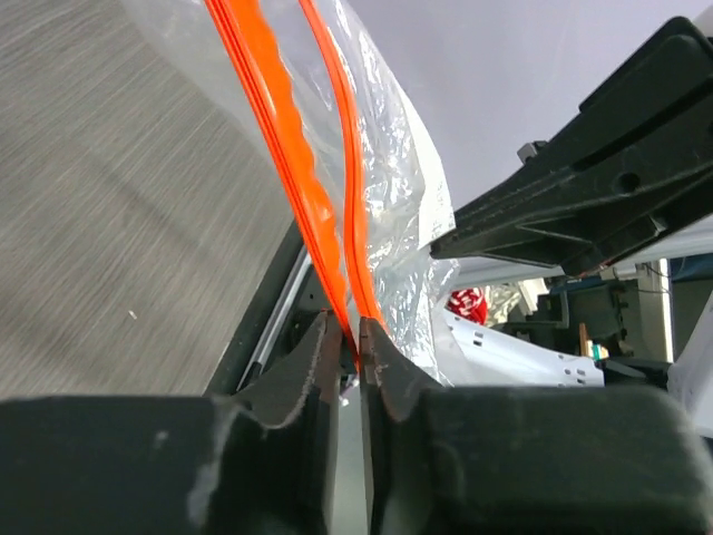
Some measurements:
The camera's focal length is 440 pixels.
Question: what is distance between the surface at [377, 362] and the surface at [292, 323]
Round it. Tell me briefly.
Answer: It comes to 41 cm.

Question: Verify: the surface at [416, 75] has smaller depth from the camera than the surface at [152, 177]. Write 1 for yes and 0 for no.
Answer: 0

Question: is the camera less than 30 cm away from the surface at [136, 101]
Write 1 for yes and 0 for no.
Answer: 0

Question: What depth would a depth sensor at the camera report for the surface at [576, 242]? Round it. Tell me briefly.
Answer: 21 cm from the camera.

